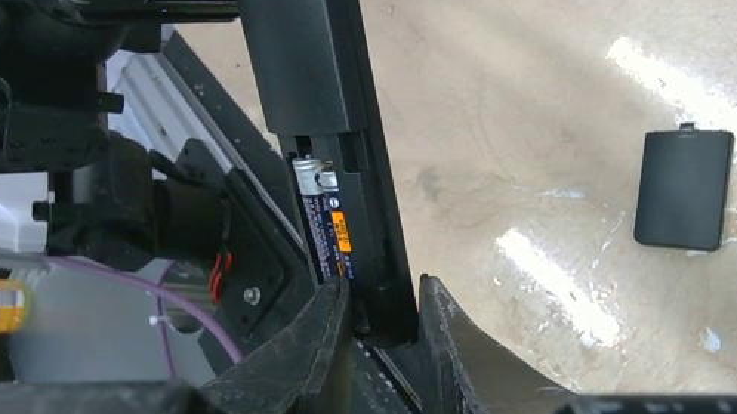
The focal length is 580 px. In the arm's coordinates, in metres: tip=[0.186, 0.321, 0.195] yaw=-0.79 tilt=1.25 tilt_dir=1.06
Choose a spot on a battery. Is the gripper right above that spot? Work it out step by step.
Battery: pixel (326, 178)
Spot straight below the gripper: (386, 287)
Error right in the image: about 0.002 m
Error up in the image: about 0.022 m
Image right, in the arm's axes = (cos(yaw), sin(yaw)) = (cos(-0.79), sin(-0.79)) = (0.704, -0.710)
Image up, in the arm's axes = (-sin(yaw), cos(yaw)) = (0.710, 0.704)
Move = error right * image right + error up * image up = 0.002 * (0.704, -0.710) + 0.022 * (0.710, 0.704) = (0.017, 0.014) m
Target = tip + move = (0.186, 0.321) + (0.017, 0.014) = (0.203, 0.335) m
Distance to move = sqrt(0.017^2 + 0.014^2) = 0.022 m
Lined up (within 0.02 m)? 0.022 >= 0.02, so no
